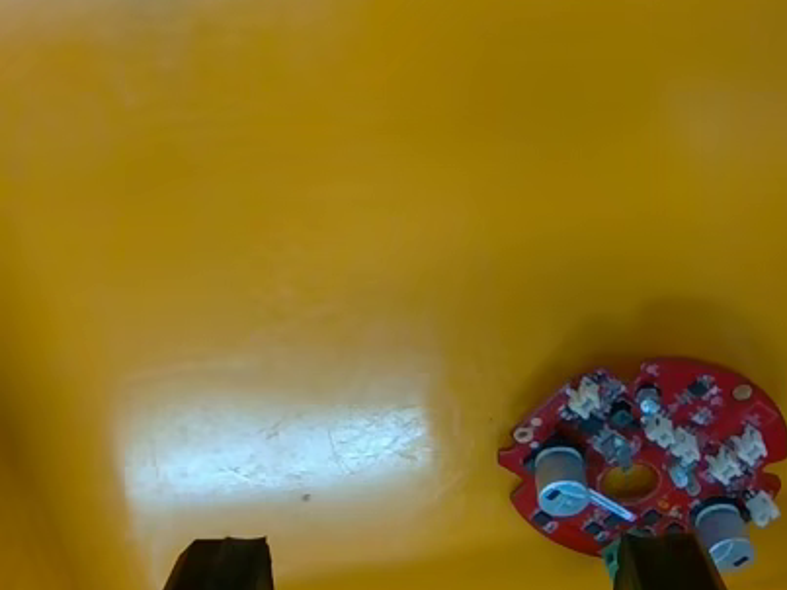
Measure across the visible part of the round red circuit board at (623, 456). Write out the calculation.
Real size ≈ 8.7 cm
Edges: (517, 476), (786, 426)
Size in pixels = √((786 − 517)² + (476 − 426)²) = 274 px
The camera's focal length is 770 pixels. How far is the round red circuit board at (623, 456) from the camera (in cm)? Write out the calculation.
Distance from the camera = focal length × real size ÷ size in pixels = 770 × 8.7 ÷ 274 = 24.4 cm
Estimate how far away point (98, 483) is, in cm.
24.6
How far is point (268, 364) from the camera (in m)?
0.235
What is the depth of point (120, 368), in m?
0.231
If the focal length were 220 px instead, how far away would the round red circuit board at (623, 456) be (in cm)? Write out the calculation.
Distance from the camera = focal length × real size ÷ size in pixels = 220 × 8.7 ÷ 274 = 7.0 cm
